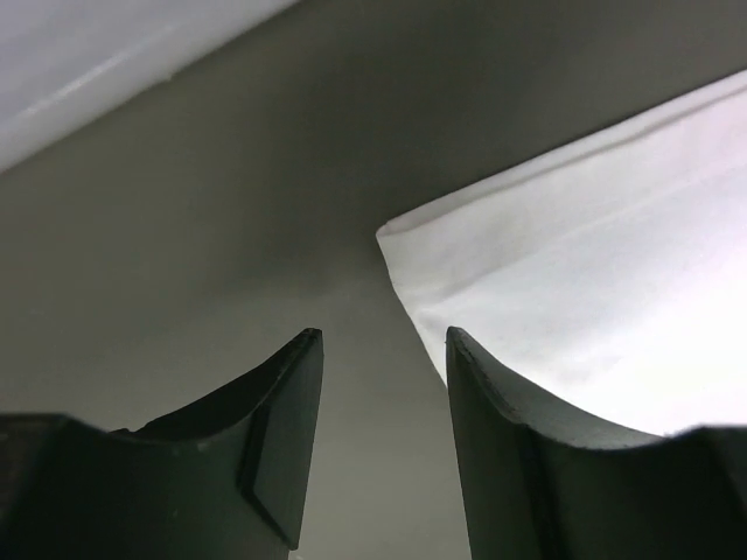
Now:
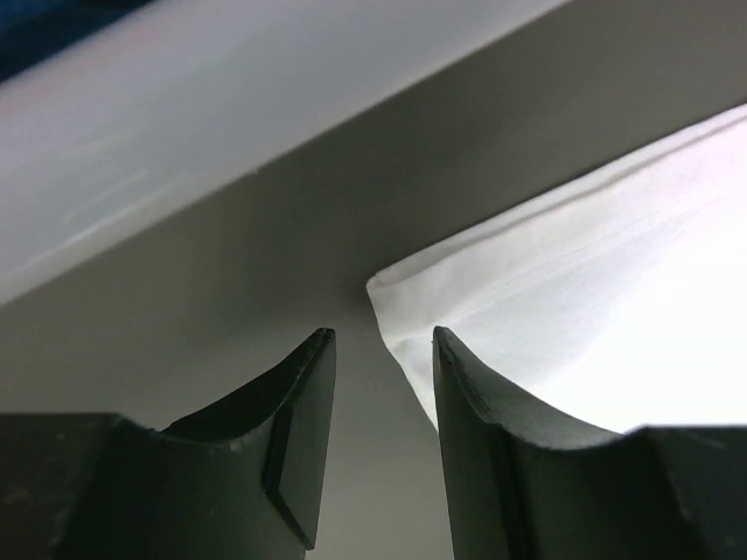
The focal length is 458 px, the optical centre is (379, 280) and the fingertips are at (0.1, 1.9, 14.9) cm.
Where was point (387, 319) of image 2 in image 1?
[398, 270]
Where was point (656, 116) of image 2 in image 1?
[703, 58]
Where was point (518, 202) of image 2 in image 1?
[541, 152]
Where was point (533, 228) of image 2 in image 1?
[556, 180]
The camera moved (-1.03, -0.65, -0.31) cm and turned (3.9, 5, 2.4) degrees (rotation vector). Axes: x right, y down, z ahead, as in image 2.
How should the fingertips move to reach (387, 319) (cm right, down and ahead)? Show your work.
Same point in image 1: (398, 270)
Lens distortion: small
Without the rotation = (398, 270) rotated by (-3.9, -5, -2.4) degrees = (358, 301)
Shift in x = 358 - 387 = -29 px
Pixels from centre = 358 - 379 = -21 px
Depth = (focal length * move right - pixels from centre * move ahead) / shift = (458 * (-1.03) - (-21) * (-0.31)) / (-29) = (-471.74 - 6.51) / (-29) = -478.25 / (-29) = 16.5 cm
Right of the camera = (x - centre x) * depth / focal length = (387 - 379) * 16.5 / 458 = 0.3 cm
Down from the camera = (y - centre y) * depth / focal length = (319 - 280) * 16.5 / 458 = 1.4 cm
From the fingertips = (right, down, depth) - fingertips = (0.3, 1.4, 16.5) - (0.1, 1.9, 14.9) = (0.2, -0.5, 1.6) cm
Between the fingers? maybe
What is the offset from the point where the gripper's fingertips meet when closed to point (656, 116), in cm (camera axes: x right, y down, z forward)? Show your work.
Same point in image 1: (703, 58)
Lens distortion: small
Without the rotation = (703, 58) rotated by (-3.9, -5, -2.4) degrees = (630, 94)
Shift in x = 630 - 656 = -26 px
Pixels from centre = 630 - 379 = 251 px
Depth = (focal length * move right - pixels from centre * move ahead) / shift = (458 * (-1.03) - 251 * (-0.31)) / (-26) = (-471.74 - (-77.81)) / (-26) = -393.93 / (-26) = 15.2 cm
Right of the camera: about 9.3 cm
Down from the camera: about -5.6 cm
From the fingertips = (right, down, depth) - fingertips = (9.3, -5.6, 15.2) - (0.1, 1.9, 14.9) = (9.2, -7.5, 0.3) cm
Between the fingers? no
